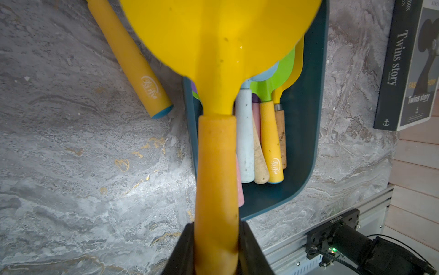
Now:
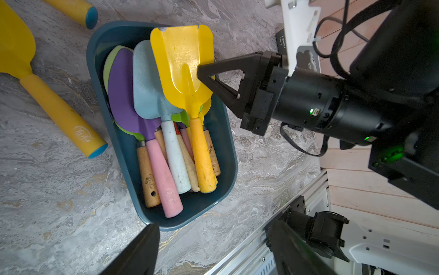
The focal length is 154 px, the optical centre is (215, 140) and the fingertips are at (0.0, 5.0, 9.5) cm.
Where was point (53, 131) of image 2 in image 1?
[116, 78]
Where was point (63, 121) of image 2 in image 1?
[131, 66]
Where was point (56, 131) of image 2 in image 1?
[120, 78]
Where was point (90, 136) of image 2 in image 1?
[158, 92]
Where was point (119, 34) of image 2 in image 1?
out of view
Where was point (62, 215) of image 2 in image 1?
[118, 174]
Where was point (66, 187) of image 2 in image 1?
[125, 145]
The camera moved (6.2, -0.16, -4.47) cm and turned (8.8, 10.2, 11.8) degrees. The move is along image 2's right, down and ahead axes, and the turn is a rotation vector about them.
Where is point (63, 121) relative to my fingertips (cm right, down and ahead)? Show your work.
Match in image 1: (131, 66)
Lens distortion: small
With the camera's turn undone = (131, 66) rotated by (-8.8, -10.2, -11.8) degrees = (85, 108)
Disparity in x = 85 - 63 = 22 px
Pixels from centre = 85 - 215 = -130 px
Depth = (focal length * move right - pixels from centre * move ahead) / disparity = (154 * 6.2 - (-130) * (-4.47)) / 22 = (954.8 - 581.1) / 22 = 373.7 / 22 = 17.0 cm
Right of the camera = (x - centre x) * depth / focal length = (63 - 215) * 17.0 / 154 = -16.8 cm
Down from the camera = (y - centre y) * depth / focal length = (121 - 140) * 17.0 / 154 = -2.1 cm
From the fingertips = (right, down, depth) - fingertips = (-16.8, -2.1, 17.0) - (0.0, 5.0, 9.5) = (-16.8, -7.1, 7.5) cm
Between the fingers? no
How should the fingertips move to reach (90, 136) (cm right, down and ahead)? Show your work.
Match in image 1: (158, 92)
Lens distortion: small
With the camera's turn undone = (158, 92) rotated by (-8.8, -10.2, -11.8) degrees = (120, 130)
Disparity in x = 120 - 90 = 30 px
Pixels from centre = 120 - 215 = -95 px
Depth = (focal length * move right - pixels from centre * move ahead) / disparity = (154 * 6.2 - (-95) * (-4.47)) / 30 = (954.8 - 424.65) / 30 = 530.15 / 30 = 17.7 cm
Right of the camera = (x - centre x) * depth / focal length = (90 - 215) * 17.7 / 154 = -14.4 cm
Down from the camera = (y - centre y) * depth / focal length = (136 - 140) * 17.7 / 154 = -0.5 cm
From the fingertips = (right, down, depth) - fingertips = (-14.4, -0.5, 17.7) - (0.0, 5.0, 9.5) = (-14.4, -5.5, 8.2) cm
Between the fingers? no
